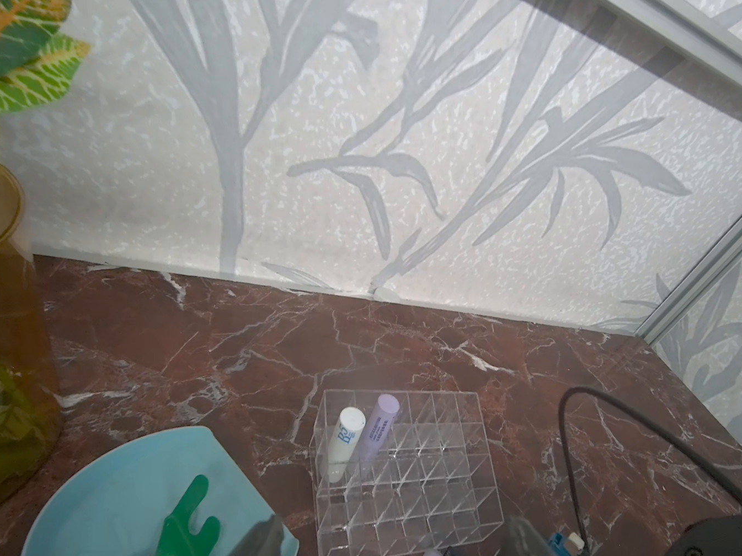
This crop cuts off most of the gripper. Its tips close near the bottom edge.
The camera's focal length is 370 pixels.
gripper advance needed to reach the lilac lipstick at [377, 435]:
14.8 cm
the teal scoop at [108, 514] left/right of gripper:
left
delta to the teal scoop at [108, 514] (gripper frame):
left 18.8 cm, down 12.8 cm and forward 10.6 cm
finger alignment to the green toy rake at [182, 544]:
left 13.5 cm and down 13.9 cm
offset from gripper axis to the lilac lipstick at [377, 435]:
left 0.9 cm and down 10.0 cm
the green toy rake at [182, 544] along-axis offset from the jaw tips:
9.4 cm
